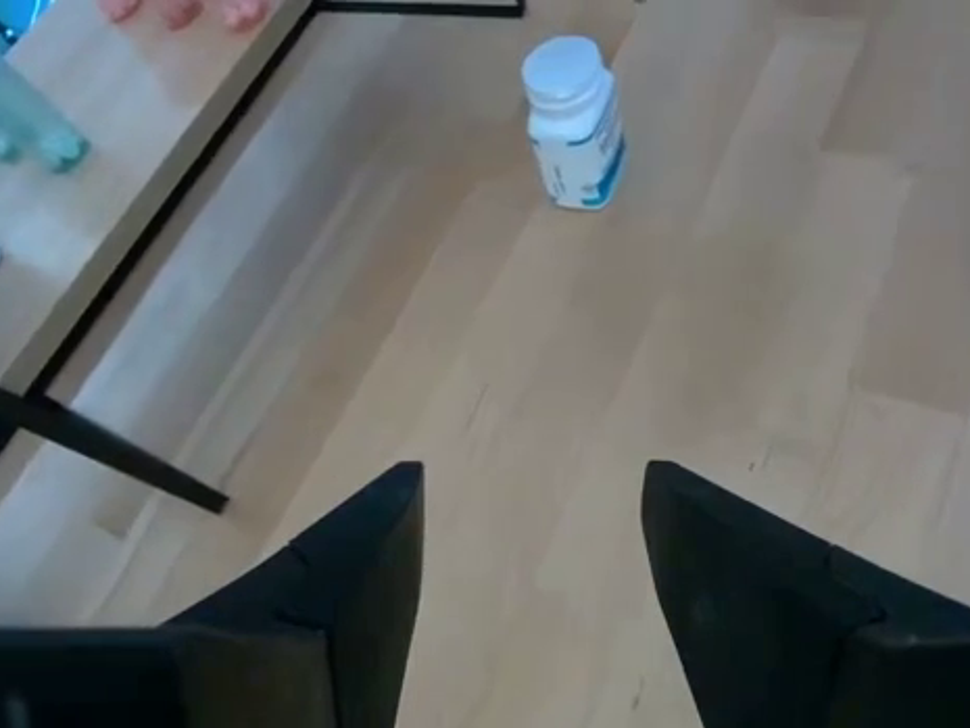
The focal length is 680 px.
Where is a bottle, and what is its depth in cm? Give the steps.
Position in the image: (576, 136)
Edges: (528, 131), (617, 117)
Span in the image = √((617 − 528)² + (131 − 117)²) = 90 px
True span ≈ 4.7 cm
Depth = focal length × true span ÷ span in the image = 680 × 4.7 ÷ 90 = 35.5 cm
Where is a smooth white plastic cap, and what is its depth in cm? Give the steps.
Position in the image: (562, 65)
Edges: (523, 82), (601, 60)
Span in the image = √((601 − 523)² + (82 − 60)²) = 81 px
True span ≈ 3.9 cm
Depth = focal length × true span ÷ span in the image = 680 × 3.9 ÷ 81 = 32.7 cm
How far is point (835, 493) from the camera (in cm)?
28.3
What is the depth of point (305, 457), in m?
0.382
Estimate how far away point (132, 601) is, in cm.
37.7
